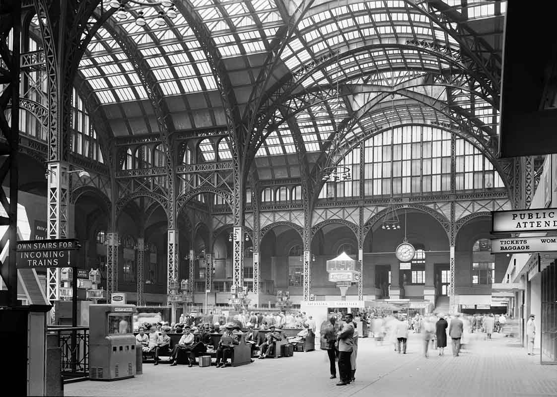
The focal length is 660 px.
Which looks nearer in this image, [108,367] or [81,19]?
[108,367]

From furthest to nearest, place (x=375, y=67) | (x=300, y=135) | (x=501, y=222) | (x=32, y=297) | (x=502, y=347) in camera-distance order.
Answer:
(x=300, y=135)
(x=375, y=67)
(x=502, y=347)
(x=32, y=297)
(x=501, y=222)

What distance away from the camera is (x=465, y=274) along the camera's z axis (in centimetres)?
5484

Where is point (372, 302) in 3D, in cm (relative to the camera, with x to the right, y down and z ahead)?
(615, 679, 4338)

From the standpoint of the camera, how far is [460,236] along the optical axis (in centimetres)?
5559

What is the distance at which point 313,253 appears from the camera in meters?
59.7

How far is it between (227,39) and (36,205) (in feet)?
46.7

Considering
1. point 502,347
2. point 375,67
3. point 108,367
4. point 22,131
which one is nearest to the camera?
point 108,367

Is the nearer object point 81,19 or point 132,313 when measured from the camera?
point 132,313

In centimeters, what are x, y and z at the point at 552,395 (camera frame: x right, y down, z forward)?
(563, 405, 1362)

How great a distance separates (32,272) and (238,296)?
19085 mm

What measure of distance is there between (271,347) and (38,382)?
1510 centimetres

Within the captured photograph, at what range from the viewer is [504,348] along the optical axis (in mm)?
29750

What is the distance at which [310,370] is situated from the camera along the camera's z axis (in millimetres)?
18359

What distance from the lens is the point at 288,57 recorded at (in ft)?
129

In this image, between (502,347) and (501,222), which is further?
(502,347)

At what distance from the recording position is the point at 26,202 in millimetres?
35250

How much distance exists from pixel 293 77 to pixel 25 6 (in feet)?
65.3

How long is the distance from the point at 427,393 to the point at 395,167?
1574 inches

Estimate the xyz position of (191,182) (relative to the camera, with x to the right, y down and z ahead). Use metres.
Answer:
(-6.04, -1.08, 46.00)

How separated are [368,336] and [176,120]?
1854 centimetres

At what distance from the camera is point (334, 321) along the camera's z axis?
1681 centimetres

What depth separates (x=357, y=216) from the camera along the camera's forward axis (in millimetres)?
52469
